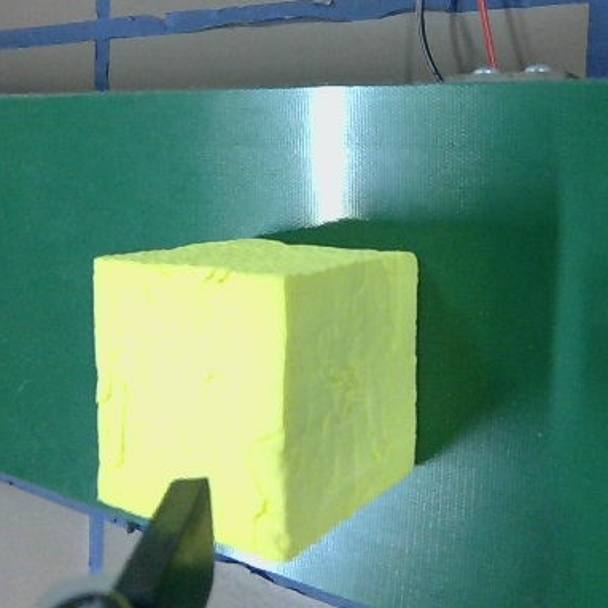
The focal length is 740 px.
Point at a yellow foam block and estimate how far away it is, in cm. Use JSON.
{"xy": [257, 393], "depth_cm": 15.8}
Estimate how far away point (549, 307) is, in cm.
18.5
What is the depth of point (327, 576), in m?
0.219
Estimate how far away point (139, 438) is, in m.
0.177
